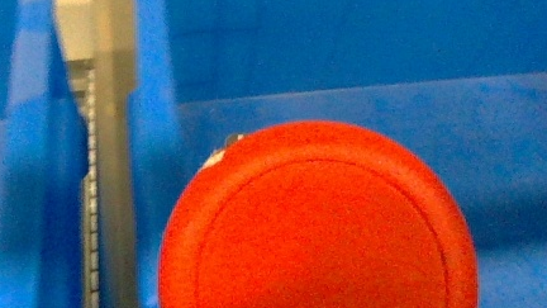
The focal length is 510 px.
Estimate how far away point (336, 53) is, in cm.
39.2
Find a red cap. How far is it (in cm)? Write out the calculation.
Pixel: (318, 271)
Opposite edges: (158, 271), (477, 271)
Span in the image = 477 - 158 = 319 px
Real span ≈ 4.1 cm
Depth = focal length × real span / span in the image = 510 × 4.1 / 319 = 6.6 cm
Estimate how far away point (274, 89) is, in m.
0.412
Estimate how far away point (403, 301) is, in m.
0.059
